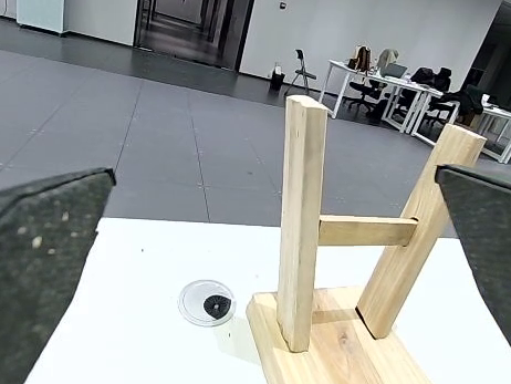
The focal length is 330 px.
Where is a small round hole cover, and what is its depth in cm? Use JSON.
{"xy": [206, 301], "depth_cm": 33.2}
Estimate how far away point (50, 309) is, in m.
0.072
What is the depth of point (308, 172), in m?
0.257
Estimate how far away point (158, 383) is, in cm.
25.8
